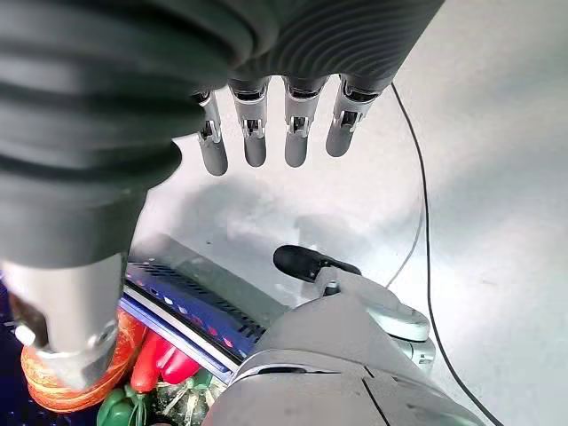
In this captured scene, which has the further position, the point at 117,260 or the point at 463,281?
the point at 463,281

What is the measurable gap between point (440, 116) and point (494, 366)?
1.634 feet

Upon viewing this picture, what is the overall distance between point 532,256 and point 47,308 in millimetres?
712

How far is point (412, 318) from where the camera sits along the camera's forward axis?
1.033 feet

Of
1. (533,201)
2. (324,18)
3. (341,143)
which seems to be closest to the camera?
(324,18)

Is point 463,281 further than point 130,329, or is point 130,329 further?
point 463,281

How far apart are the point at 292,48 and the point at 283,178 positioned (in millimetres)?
592

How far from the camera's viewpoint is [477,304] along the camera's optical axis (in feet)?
1.773

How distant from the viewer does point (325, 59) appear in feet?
0.272

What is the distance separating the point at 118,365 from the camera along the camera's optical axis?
428mm

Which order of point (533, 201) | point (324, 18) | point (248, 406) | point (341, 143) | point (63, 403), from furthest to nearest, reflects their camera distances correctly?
point (533, 201), point (63, 403), point (341, 143), point (248, 406), point (324, 18)

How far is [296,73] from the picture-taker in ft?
0.286

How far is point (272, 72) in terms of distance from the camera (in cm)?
8.5

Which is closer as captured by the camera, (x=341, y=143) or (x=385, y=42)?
(x=385, y=42)

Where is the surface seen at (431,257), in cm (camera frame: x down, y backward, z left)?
(6.4, -56.7, -32.6)

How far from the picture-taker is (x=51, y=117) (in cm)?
4.4

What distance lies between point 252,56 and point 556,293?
708mm

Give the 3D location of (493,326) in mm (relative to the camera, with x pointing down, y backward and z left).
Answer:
(190, -532, -423)

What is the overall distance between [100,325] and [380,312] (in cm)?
29.0

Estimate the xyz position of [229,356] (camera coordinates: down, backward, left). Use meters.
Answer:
(0.145, -0.313, 0.045)

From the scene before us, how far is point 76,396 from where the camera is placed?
0.396 metres

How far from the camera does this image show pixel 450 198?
56.9 cm

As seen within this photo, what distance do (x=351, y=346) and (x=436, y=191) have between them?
1.760 ft
